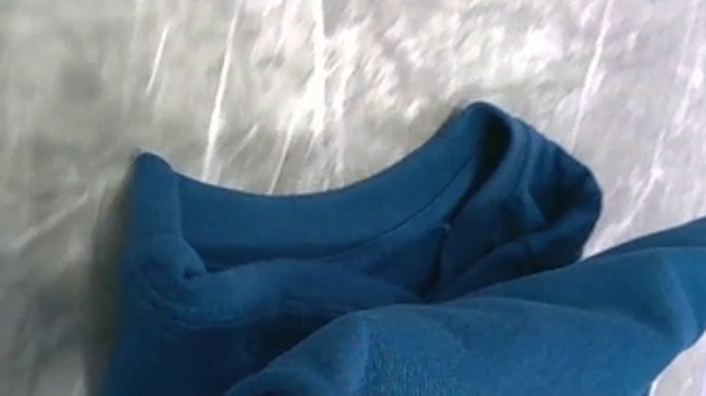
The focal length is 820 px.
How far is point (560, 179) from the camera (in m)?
0.28
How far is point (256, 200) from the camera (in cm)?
19.7
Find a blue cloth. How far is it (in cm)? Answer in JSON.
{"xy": [384, 273], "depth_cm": 22.6}
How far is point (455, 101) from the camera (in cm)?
26.1
